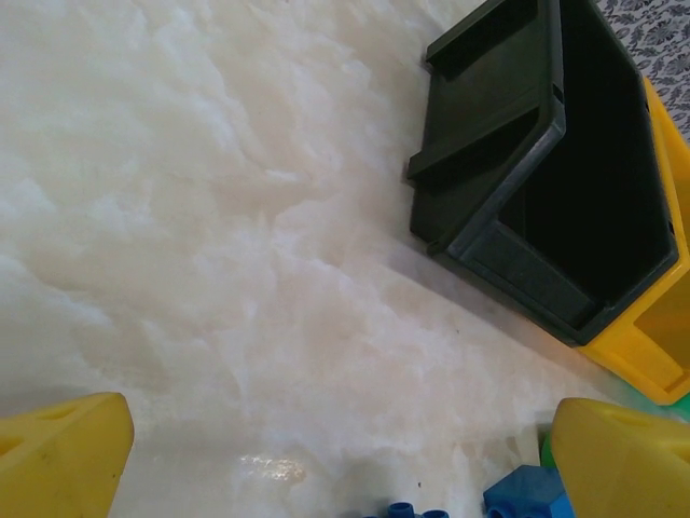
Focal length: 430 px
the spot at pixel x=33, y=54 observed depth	12.4 centimeters
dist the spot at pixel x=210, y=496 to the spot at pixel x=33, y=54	14.0 centimeters
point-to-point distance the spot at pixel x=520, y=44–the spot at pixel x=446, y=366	15.3 centimeters
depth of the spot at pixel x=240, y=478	12.9 centimeters
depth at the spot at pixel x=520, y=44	19.4 centimeters
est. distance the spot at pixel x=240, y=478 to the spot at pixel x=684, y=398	30.4 centimeters
